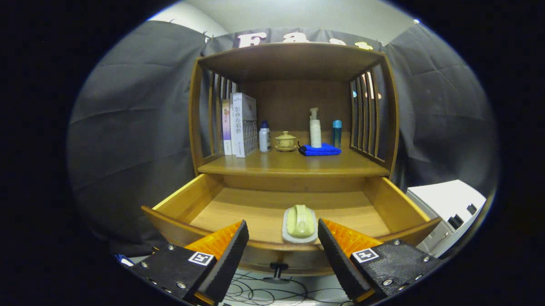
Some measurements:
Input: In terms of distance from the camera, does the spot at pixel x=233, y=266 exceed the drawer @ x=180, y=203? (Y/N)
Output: N.
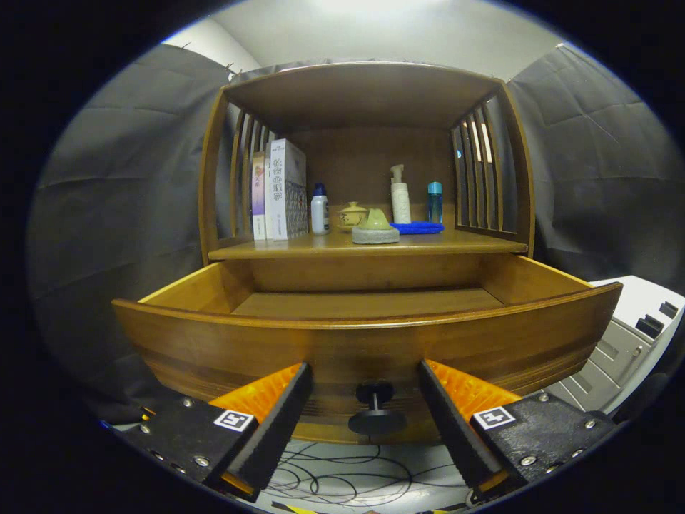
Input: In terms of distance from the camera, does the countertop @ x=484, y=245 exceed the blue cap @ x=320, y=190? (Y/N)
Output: N.
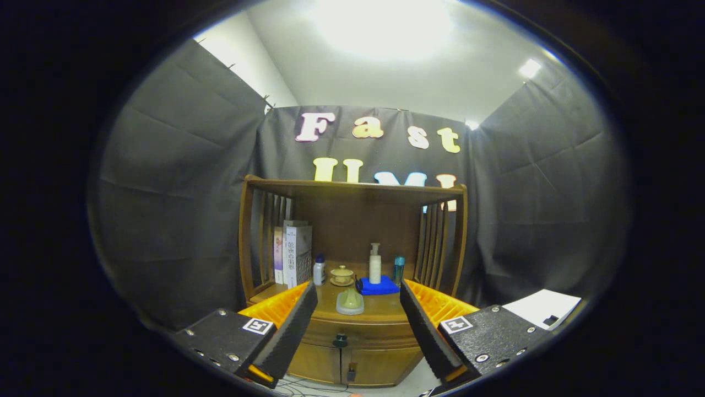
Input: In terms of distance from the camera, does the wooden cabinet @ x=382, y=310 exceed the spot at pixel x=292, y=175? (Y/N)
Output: N.
